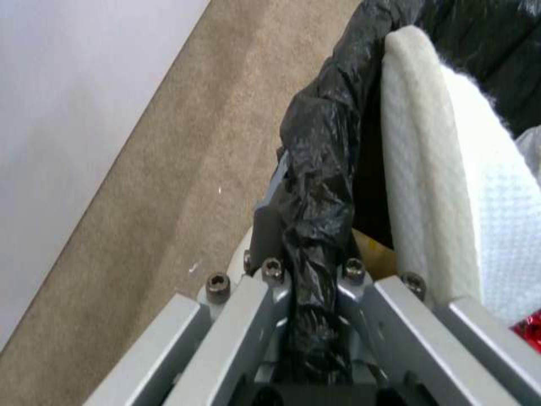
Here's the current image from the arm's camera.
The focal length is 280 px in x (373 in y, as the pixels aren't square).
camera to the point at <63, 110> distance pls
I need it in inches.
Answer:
12.6 inches or so.
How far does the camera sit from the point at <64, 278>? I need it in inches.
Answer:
It's about 16.6 inches away.
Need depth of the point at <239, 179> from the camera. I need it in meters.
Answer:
Approximately 0.582 meters.
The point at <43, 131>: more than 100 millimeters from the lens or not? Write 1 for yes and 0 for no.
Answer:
1
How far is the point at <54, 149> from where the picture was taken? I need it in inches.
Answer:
Estimated at 13.1 inches.
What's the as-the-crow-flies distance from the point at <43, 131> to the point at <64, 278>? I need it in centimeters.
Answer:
approx 20.2 centimeters
